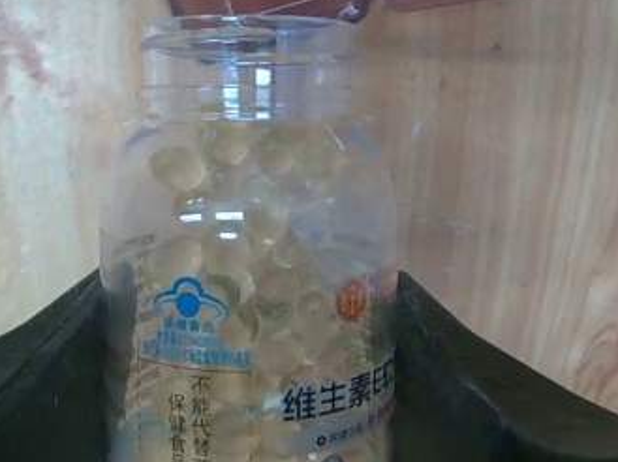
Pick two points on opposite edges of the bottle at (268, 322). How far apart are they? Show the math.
Physical size ≈ 4.4 cm
Edge pixels: (108, 322), (387, 322)
Size in the image = 387 - 108 = 279 px
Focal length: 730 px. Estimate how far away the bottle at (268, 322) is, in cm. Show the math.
Distance = focal length × physical size / size in the image = 730 × 4.4 / 279 = 11.5 cm
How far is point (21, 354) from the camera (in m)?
0.10
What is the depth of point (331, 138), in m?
0.11
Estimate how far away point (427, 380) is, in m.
0.10
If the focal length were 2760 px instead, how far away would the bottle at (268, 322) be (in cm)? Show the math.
Distance = focal length × physical size / size in the image = 2760 × 4.4 / 279 = 43.5 cm
